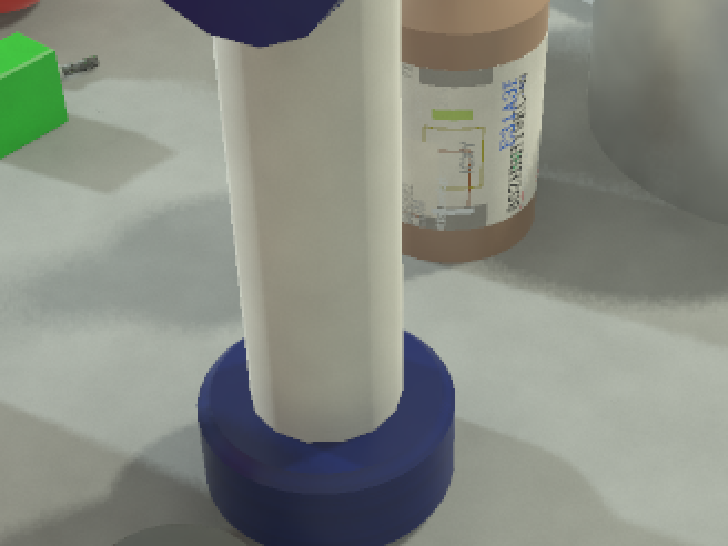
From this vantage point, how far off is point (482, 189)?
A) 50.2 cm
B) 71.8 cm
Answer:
A)
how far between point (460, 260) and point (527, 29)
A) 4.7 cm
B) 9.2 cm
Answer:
B)
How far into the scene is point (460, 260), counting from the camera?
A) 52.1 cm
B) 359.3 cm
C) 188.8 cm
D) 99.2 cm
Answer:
A)
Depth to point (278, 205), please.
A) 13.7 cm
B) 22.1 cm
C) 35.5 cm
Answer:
C)
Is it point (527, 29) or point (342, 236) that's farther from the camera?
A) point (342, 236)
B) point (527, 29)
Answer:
B)
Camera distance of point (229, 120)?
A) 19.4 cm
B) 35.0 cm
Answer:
B)
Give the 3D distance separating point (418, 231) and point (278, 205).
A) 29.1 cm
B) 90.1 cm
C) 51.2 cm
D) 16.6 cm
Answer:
D)
